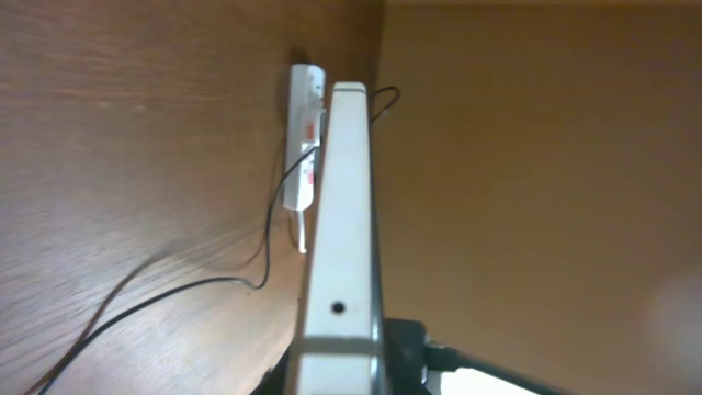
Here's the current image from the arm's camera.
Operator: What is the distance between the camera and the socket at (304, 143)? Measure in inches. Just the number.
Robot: 19.2
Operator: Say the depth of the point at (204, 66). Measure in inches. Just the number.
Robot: 13.2
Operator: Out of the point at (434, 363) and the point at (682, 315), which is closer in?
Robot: point at (434, 363)
